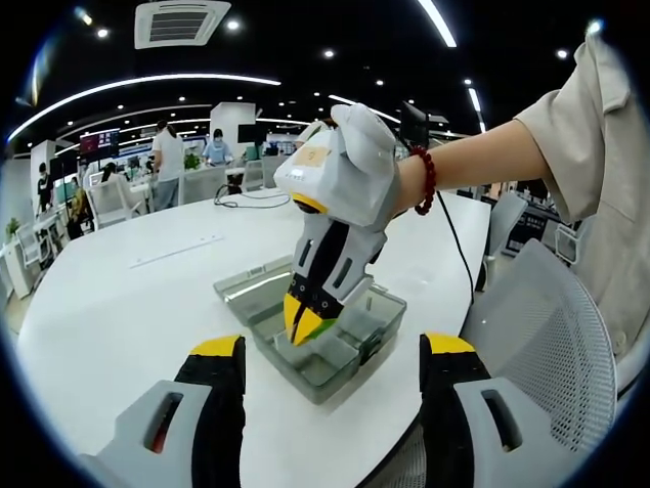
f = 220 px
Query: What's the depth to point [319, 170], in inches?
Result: It's 4.7 inches away.
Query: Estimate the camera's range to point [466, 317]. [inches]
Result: Estimated at 11.2 inches.
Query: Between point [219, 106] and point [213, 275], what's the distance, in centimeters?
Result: Straight line: 586.5 centimeters.
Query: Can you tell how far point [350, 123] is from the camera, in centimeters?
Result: Approximately 10.8 centimeters.
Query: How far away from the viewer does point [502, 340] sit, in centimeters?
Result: Maybe 16.8 centimeters.
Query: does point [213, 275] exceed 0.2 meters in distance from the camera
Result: Yes
